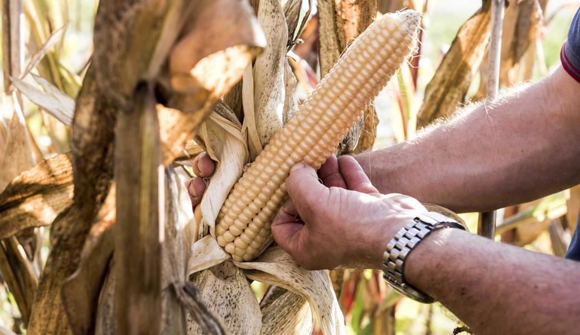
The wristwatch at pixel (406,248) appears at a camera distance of 55.0 cm.
